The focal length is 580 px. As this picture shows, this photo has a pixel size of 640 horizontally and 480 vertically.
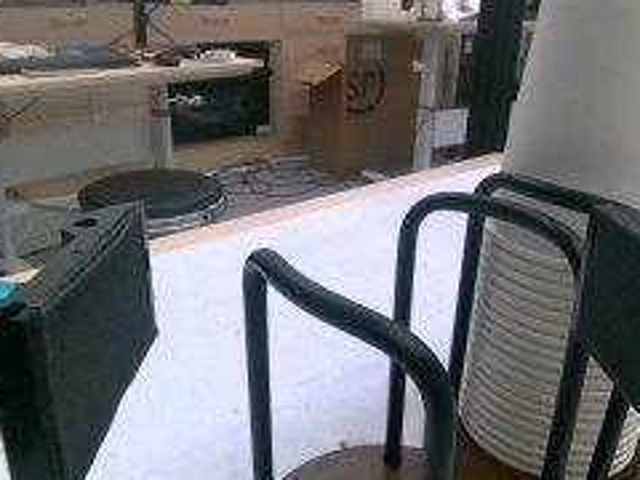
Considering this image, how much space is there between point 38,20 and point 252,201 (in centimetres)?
108.7

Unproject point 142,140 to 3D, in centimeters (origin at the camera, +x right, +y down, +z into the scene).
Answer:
(-63.9, -36.0, 206.7)

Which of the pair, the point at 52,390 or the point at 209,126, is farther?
the point at 209,126

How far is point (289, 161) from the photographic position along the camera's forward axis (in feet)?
9.865

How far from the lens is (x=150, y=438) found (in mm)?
267

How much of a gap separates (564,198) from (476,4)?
8.425 feet

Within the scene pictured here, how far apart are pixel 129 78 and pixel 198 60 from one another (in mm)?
321

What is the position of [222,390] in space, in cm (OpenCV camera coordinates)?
(-5.1, 7.8, 30.1)

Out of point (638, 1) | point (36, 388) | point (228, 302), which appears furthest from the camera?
point (228, 302)

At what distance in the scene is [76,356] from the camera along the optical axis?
73 millimetres

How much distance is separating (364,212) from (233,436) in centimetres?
31.4

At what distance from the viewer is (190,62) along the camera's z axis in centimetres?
166.7

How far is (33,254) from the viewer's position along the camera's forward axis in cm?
192.5

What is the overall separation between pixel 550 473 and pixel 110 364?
153 millimetres

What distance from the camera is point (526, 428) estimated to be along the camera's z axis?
228 mm

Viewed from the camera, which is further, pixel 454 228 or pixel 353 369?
pixel 454 228

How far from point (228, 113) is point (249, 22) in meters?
0.442

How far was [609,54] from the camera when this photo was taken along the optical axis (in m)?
0.181

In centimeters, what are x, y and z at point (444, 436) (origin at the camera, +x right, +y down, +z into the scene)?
(2.4, 3.8, 11.4)

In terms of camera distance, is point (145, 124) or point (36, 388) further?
point (145, 124)

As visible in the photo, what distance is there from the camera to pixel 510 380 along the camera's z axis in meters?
0.228

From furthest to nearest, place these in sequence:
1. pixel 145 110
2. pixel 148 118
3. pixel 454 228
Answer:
pixel 145 110 > pixel 148 118 > pixel 454 228

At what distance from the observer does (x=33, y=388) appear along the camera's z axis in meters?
0.066
